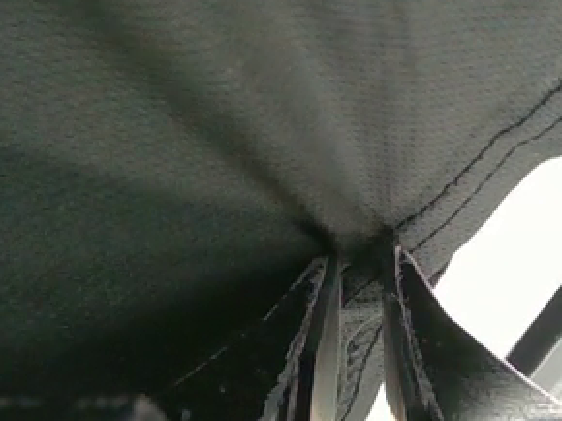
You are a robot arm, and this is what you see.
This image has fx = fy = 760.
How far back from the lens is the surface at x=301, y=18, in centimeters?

Approx. 11.9 cm

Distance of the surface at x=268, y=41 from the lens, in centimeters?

Approx. 11.6 cm

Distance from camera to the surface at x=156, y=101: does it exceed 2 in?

Yes

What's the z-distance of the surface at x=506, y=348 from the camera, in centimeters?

Approx. 25.3 cm

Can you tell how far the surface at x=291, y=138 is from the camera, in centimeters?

Approx. 12.9 cm

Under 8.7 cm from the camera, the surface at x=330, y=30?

No

